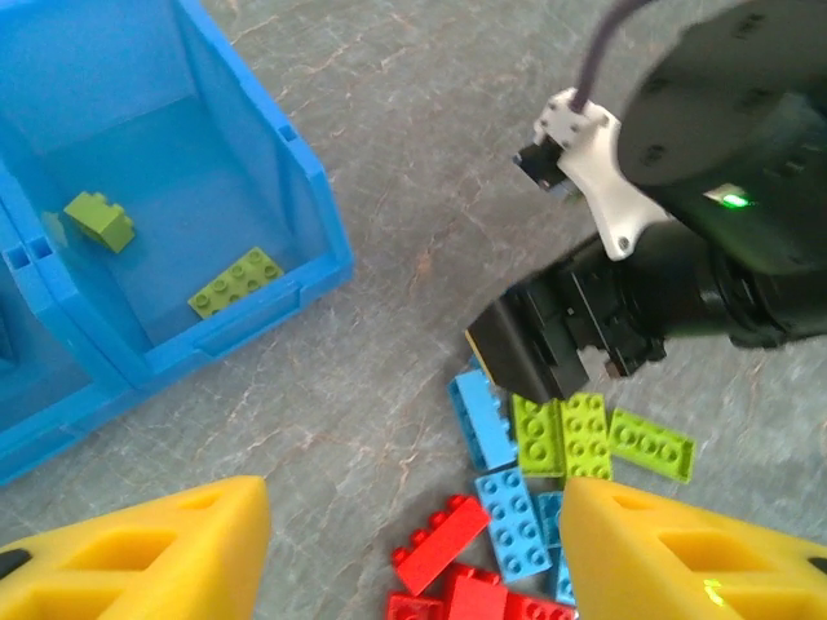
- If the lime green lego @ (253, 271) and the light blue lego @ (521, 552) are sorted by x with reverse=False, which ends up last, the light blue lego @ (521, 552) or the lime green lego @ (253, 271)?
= the light blue lego
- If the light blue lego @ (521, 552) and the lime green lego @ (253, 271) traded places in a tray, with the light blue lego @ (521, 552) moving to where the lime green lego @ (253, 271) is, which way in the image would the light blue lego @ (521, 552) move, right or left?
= left
